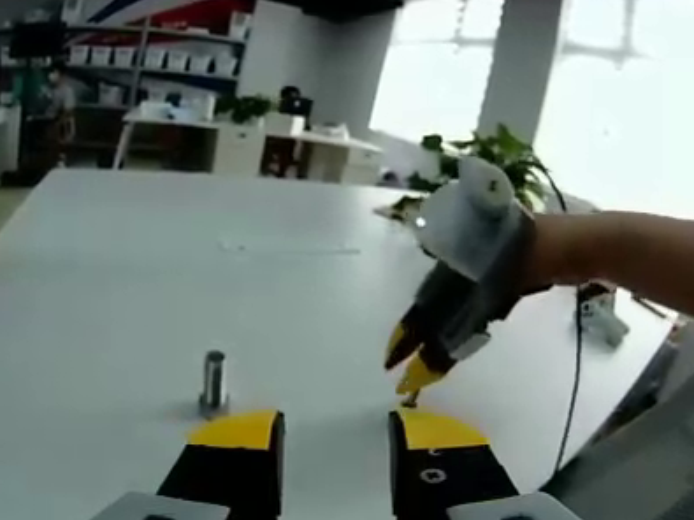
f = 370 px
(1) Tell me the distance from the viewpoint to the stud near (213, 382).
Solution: 0.30 metres
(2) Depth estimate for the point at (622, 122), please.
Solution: 1.81 metres
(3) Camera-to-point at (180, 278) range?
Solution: 0.52 metres
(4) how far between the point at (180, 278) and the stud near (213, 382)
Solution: 0.27 metres
